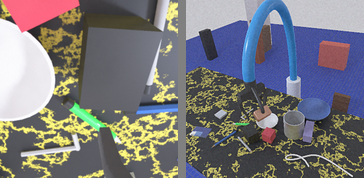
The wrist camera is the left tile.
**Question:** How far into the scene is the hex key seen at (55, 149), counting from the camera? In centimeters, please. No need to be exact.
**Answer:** 24 centimeters

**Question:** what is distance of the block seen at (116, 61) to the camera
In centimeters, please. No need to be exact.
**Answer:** 13 centimeters

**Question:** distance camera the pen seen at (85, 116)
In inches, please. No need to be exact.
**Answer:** 8 inches

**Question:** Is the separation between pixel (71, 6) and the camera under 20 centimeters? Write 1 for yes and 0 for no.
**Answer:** 1

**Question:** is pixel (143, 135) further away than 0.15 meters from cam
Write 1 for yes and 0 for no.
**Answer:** 1

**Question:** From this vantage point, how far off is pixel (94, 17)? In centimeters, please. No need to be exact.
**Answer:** 14 centimeters

